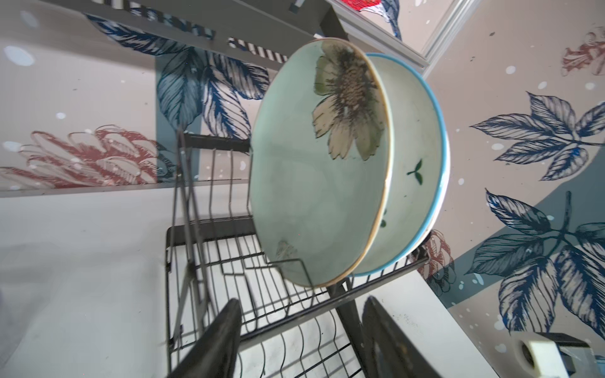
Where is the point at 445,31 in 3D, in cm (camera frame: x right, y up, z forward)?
(38.9, 38.6, 57.2)

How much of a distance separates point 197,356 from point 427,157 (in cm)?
16.9

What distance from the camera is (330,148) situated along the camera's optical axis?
0.178 m

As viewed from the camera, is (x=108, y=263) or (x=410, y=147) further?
(x=108, y=263)

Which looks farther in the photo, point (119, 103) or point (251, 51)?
point (119, 103)

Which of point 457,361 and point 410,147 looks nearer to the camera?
point 410,147

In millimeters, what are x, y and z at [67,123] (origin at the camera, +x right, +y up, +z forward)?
(-390, 96, 355)

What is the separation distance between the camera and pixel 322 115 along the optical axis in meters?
0.184

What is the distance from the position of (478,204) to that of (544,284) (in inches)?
7.56

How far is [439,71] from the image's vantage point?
1.984ft

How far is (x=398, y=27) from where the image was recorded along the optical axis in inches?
20.94

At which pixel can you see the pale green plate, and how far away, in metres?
(311, 196), 0.199 metres

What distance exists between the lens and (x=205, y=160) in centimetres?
52.7

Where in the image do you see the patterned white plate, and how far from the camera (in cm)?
(416, 157), 16.4 cm

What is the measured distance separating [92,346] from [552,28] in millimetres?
932

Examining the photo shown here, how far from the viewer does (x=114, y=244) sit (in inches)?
14.07

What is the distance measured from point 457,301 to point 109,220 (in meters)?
0.857

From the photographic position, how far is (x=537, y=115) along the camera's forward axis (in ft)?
1.479

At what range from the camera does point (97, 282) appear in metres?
0.315
